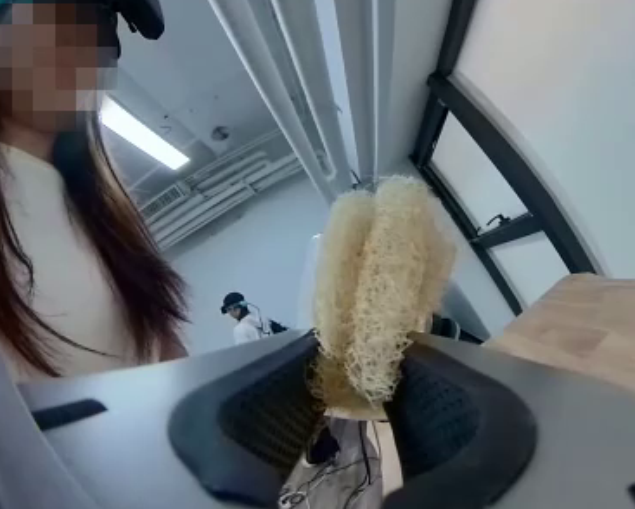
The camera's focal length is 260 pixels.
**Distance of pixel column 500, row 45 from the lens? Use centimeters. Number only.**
61.7

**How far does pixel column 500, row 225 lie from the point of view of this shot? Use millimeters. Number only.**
1304

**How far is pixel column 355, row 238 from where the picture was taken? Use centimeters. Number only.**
10.3

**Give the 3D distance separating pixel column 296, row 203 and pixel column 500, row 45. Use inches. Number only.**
104.2

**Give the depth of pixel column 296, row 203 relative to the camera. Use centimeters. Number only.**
309.5

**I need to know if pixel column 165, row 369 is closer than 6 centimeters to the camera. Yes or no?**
No

